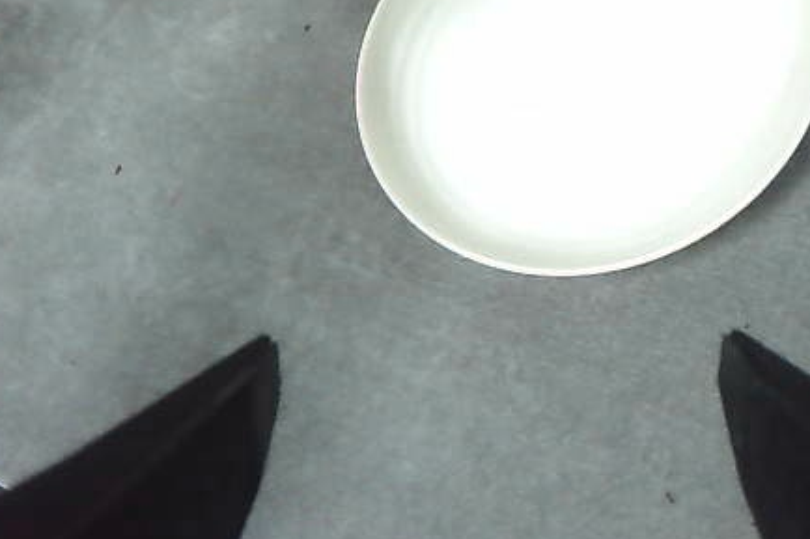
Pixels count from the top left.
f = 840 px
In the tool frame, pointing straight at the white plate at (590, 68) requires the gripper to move down.
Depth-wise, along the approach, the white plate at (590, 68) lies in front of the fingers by 257 millimeters.
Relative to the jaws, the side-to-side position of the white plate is 41 millimeters to the right.
